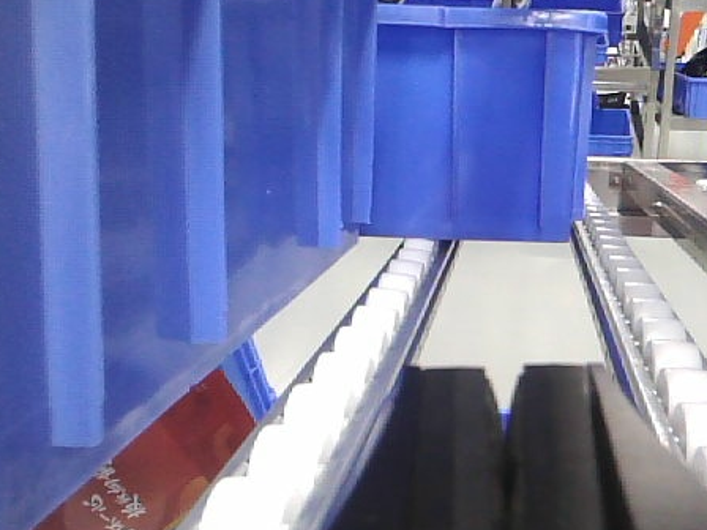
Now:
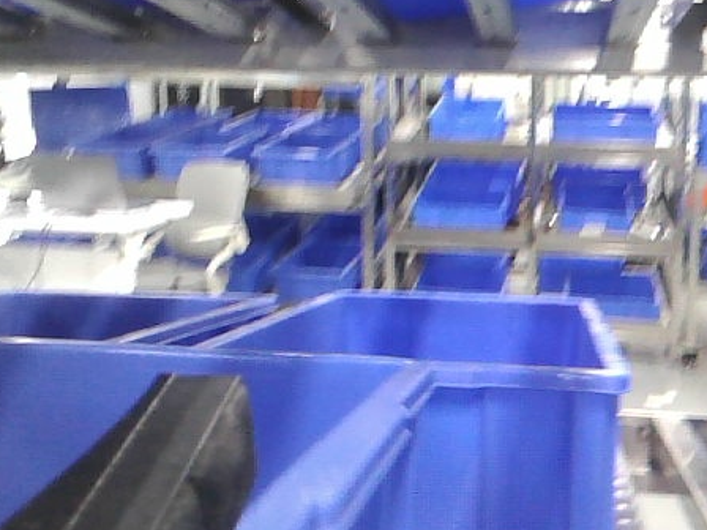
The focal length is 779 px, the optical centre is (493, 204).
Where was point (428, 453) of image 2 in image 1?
[396, 106]
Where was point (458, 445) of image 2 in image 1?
[428, 96]
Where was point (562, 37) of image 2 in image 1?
out of view
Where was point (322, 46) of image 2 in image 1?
out of view
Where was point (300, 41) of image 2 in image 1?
out of view
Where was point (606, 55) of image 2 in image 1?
out of view
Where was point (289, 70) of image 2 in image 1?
out of view
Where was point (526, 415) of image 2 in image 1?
[499, 63]
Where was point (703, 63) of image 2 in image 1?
out of view
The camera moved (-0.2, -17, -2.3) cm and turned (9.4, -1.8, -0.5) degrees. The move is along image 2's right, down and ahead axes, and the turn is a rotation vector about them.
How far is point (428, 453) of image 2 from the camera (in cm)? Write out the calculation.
Same point in image 1: (396, 106)
Lens distortion: small
With the camera's turn undone = (396, 106) rotated by (-9.4, 1.8, 0.5) degrees = (422, 234)
Disparity in y = 234 - 453 = -219 px
Pixels from centre = 234 - 204 = 30 px
Depth = (focal length * move down - pixels from centre * move ahead) / disparity = (779 * (-17) - 30 * (-2.3)) / (-219) = (-13243 - (-69)) / (-219) = -13174 / (-219) = 60.2 cm
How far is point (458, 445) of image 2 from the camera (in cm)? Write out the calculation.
Same point in image 1: (428, 96)
Lens distortion: small
With the camera's turn undone = (428, 96) rotated by (-9.4, 1.8, 0.5) degrees = (454, 224)
Disparity in y = 224 - 445 = -221 px
Pixels from centre = 224 - 204 = 20 px
Depth = (focal length * move down - pixels from centre * move ahead) / disparity = (779 * (-17) - 20 * (-2.3)) / (-221) = (-13243 - (-46)) / (-221) = -13197 / (-221) = 59.7 cm
